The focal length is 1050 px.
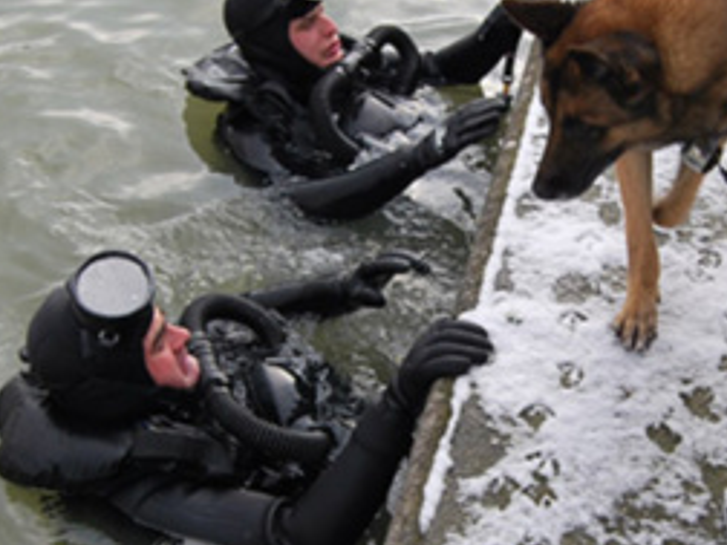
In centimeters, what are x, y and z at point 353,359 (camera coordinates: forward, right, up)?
(451, -4, -37)

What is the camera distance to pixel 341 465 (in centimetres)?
325

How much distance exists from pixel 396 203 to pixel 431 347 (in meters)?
2.41

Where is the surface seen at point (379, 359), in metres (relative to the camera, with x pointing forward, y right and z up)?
(4.50, 0.07, -0.37)

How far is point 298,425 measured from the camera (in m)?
3.77

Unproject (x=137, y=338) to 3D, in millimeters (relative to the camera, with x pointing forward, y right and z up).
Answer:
(3360, -693, -208)

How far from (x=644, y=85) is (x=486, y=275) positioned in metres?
0.77

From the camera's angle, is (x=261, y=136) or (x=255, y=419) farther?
(x=261, y=136)

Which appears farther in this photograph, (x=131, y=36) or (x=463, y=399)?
(x=131, y=36)

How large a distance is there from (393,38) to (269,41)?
67 centimetres

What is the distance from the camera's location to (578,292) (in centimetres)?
329

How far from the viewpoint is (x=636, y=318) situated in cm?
304

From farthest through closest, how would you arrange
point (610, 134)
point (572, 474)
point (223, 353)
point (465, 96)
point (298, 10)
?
point (465, 96), point (298, 10), point (223, 353), point (610, 134), point (572, 474)

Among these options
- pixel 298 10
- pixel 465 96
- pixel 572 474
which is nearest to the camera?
pixel 572 474

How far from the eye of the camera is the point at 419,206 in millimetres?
5332

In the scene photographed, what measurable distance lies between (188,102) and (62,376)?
3.00 m

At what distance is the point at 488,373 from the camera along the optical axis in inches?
115

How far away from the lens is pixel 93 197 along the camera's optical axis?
17.3 feet

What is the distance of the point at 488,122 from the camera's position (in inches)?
176

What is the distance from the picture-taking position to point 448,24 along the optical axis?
21.7 ft

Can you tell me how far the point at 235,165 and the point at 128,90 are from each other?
0.86 m

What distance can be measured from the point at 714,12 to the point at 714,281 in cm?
86

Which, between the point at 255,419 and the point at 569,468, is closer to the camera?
the point at 569,468
